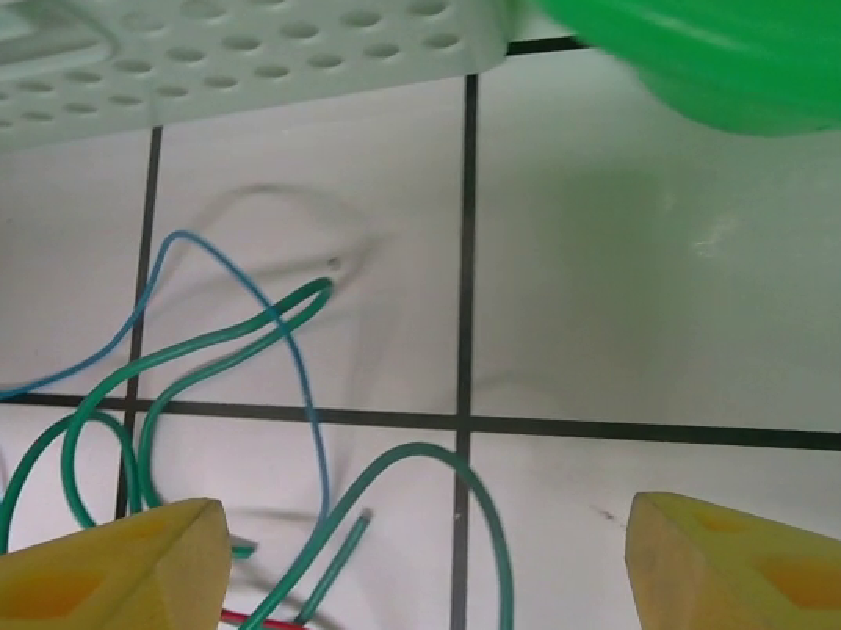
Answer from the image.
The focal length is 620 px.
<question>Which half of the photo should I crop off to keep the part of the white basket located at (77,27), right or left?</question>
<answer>Right.</answer>
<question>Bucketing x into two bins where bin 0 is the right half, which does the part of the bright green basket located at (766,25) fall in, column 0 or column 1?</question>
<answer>Column 0.</answer>
